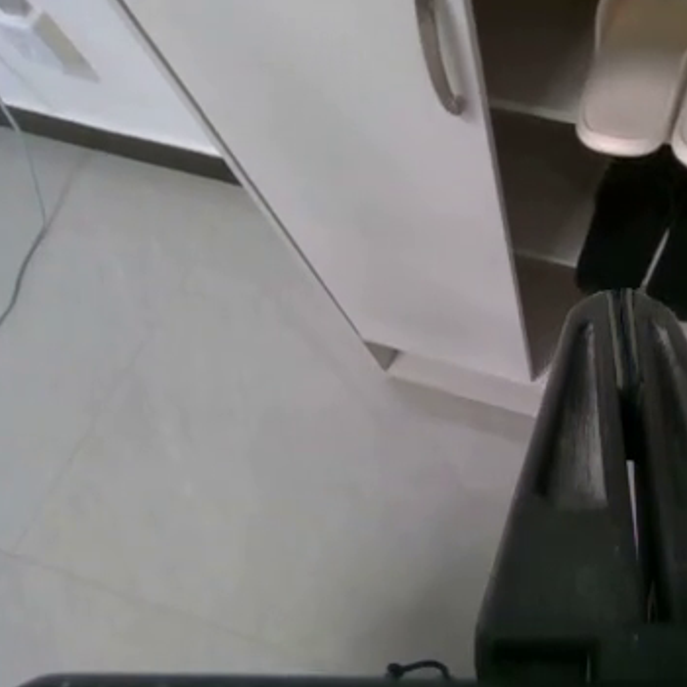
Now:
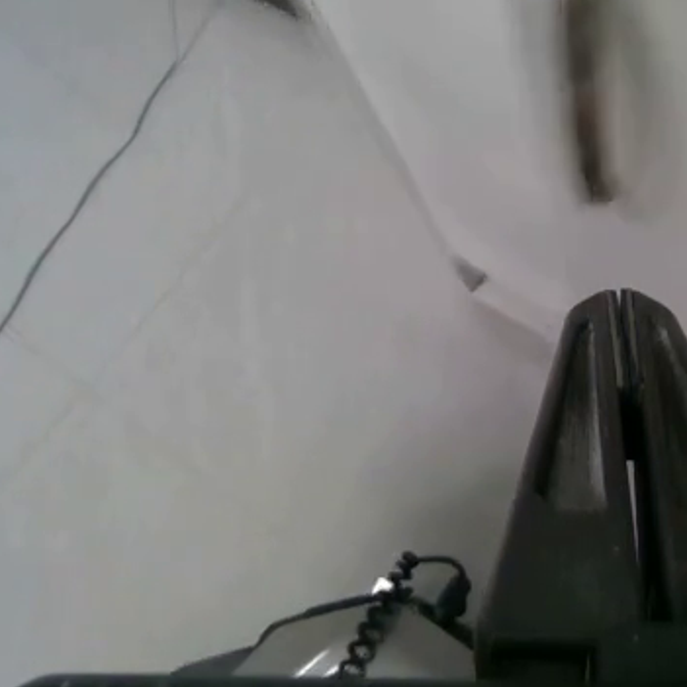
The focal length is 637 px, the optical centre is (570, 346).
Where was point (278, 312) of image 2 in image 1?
[203, 431]
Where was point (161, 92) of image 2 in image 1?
[34, 256]
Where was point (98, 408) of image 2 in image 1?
[27, 568]
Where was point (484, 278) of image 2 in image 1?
[398, 353]
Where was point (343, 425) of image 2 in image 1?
[290, 517]
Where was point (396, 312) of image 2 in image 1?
[317, 405]
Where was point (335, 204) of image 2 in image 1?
[238, 324]
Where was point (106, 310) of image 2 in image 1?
[17, 471]
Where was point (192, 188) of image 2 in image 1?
[88, 338]
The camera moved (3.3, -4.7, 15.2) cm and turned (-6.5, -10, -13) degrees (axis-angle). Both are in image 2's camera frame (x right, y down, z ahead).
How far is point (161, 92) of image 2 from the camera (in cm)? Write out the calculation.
Same point in image 1: (34, 256)
Lens distortion: small
Without the rotation = (34, 256) rotated by (6.5, 10, 13) degrees = (225, 98)
Disparity in x = 225 − 161 = 64 px
Pixels from centre = 225 − 570 = -345 px
Depth = (focal length × move right − pixels from centre × move ahead) ÷ disparity = (637 × 3.3 − (-345) × 15.2) ÷ 64 = (2102.1 − (-5244)) ÷ 64 = 7346.1 ÷ 64 = 114.8 cm
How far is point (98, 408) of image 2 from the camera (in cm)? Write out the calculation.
Same point in image 1: (27, 568)
Lens distortion: small
Without the rotation = (27, 568) rotated by (6.5, 10, 13) degrees = (181, 372)
Disparity in x = 181 − 98 = 83 px
Pixels from centre = 181 − 570 = -389 px
Depth = (focal length × move right − pixels from centre × move ahead) ÷ disparity = (637 × 3.3 − (-389) × 15.2) ÷ 83 = (2102.1 − (-5912.8)) ÷ 83 = 8014.9 ÷ 83 = 96.6 cm
